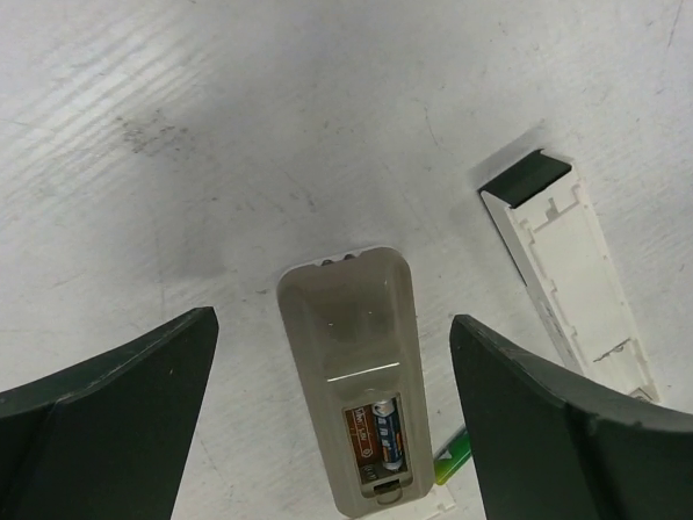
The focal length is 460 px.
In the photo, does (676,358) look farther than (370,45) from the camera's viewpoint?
Yes

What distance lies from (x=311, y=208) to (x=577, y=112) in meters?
0.10

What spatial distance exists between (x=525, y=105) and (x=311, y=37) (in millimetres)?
79

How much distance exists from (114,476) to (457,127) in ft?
0.47

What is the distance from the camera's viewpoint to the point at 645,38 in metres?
0.16

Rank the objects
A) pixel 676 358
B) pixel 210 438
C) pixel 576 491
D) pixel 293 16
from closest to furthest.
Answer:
pixel 576 491
pixel 293 16
pixel 210 438
pixel 676 358

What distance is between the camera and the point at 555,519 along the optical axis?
7.4 centimetres

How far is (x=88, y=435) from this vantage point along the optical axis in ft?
0.26

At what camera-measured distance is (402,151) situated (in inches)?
6.34

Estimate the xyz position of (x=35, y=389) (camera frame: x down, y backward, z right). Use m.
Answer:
(0.024, -0.083, -0.057)

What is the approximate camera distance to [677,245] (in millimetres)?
206

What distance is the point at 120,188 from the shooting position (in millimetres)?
146

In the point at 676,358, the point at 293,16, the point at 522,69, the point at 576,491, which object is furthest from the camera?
the point at 676,358

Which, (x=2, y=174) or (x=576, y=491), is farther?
(x=2, y=174)

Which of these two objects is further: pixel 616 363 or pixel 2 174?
pixel 616 363

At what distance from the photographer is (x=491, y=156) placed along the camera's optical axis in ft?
0.55

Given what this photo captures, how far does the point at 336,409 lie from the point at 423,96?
4.68 inches

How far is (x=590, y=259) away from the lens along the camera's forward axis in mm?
169

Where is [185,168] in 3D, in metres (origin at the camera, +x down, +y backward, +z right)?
(-0.029, -0.148, -0.052)

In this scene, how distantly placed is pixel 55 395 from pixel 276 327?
0.340 feet

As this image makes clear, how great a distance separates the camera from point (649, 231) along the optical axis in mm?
199

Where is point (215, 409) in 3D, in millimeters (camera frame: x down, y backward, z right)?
(63, -190, -55)

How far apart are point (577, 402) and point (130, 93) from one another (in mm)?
141
